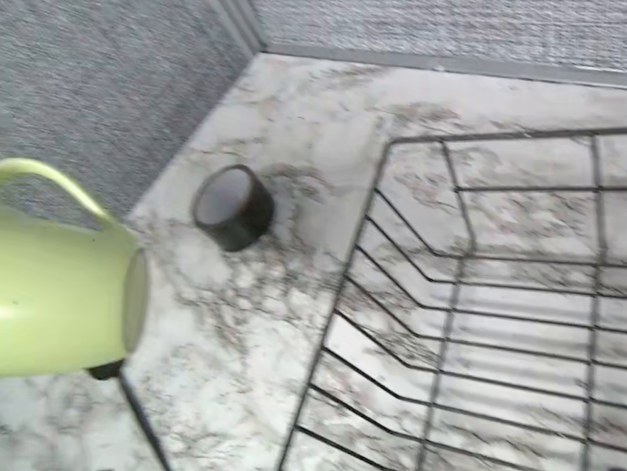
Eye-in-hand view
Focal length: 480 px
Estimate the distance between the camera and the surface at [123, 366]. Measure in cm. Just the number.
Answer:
59.0
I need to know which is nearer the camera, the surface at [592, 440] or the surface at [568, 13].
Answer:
surface at [592, 440]
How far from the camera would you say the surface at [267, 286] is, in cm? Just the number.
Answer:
54.7
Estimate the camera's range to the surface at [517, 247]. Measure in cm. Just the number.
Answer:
42.2
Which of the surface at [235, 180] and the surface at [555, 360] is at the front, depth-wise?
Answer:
surface at [555, 360]
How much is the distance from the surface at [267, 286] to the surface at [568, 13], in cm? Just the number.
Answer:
43.2
